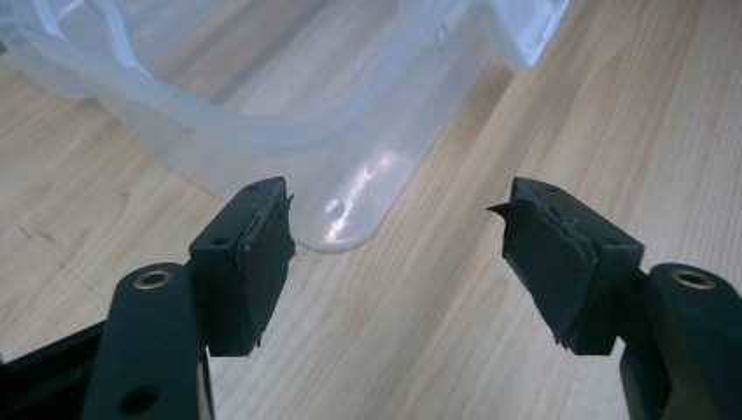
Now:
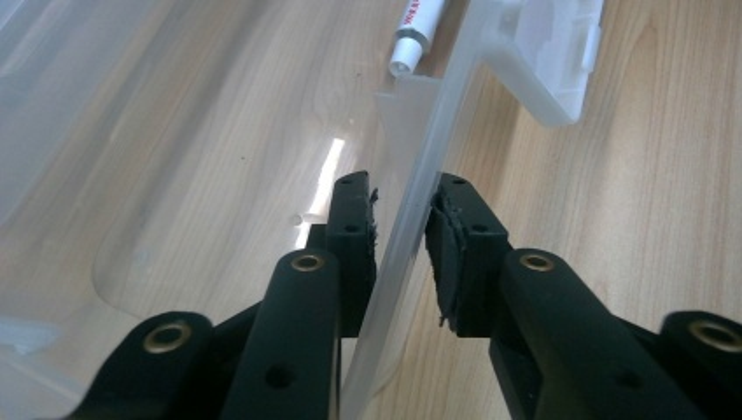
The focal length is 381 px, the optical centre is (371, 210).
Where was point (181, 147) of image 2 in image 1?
[248, 74]
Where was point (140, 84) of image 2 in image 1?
[229, 31]
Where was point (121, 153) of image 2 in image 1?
[202, 70]
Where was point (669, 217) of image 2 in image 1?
[600, 176]
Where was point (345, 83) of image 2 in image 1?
[382, 54]
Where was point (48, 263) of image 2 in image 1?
[125, 130]
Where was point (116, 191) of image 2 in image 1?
[191, 93]
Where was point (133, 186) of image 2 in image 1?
[205, 92]
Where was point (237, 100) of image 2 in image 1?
[299, 52]
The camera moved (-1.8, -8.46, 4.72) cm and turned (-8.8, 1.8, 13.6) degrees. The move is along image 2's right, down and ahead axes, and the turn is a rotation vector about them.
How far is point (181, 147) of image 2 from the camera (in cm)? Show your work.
Same point in image 1: (248, 74)
Lens distortion: small
Corrected for the turn = (248, 74) rotated by (8.8, -1.8, -13.6) degrees = (188, 40)
Parallax in y = 40 - 147 = -107 px
Pixels from centre = 40 - 210 = -170 px
Depth = (focal length · move down - pixels from centre · move ahead) / parallax = (381 · (-8.46) - (-170) · 4.72) / (-107) = (-3223.26 - (-802.4)) / (-107) = -2420.86 / (-107) = 22.6 cm
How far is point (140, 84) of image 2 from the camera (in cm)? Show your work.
Same point in image 1: (229, 31)
Lens distortion: small
Corrected for the turn = (229, 31) rotated by (8.8, -1.8, -13.6) degrees = (153, -4)
Parallax in y = -4 - 84 = -88 px
Pixels from centre = -4 - 210 = -214 px
Depth = (focal length · move down - pixels from centre · move ahead) / parallax = (381 · (-8.46) - (-214) · 4.72) / (-88) = (-3223.26 - (-1010.08)) / (-88) = -2213.18 / (-88) = 25.1 cm
